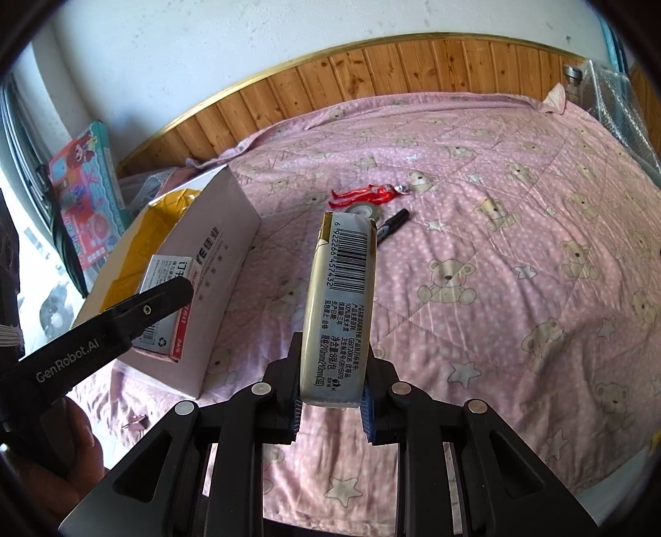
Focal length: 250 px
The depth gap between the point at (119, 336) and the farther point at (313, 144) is 49.7 centimetres.
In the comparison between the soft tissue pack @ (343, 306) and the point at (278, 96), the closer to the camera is the soft tissue pack @ (343, 306).
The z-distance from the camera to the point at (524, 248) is 22.7 centimetres.
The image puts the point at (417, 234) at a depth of 29.2 centimetres.
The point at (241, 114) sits 63.3 centimetres from the camera.
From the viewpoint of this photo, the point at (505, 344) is 17.9 centimetres away.
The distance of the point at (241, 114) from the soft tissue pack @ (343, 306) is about 78.4 centimetres.
